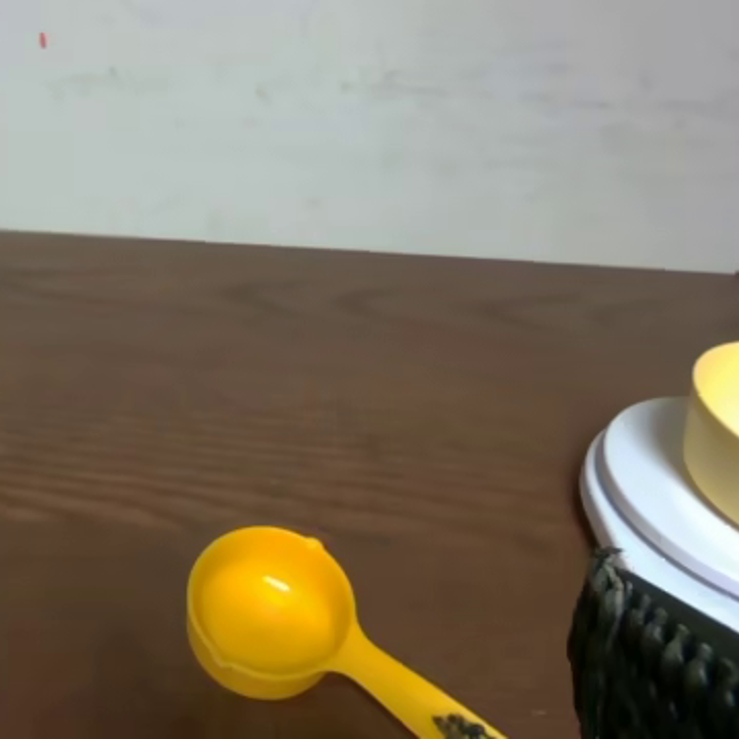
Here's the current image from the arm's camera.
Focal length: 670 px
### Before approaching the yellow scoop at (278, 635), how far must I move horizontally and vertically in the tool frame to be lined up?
Right 0.001 meters / down 0.139 meters

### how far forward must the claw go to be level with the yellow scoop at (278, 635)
Approximately 0.120 meters

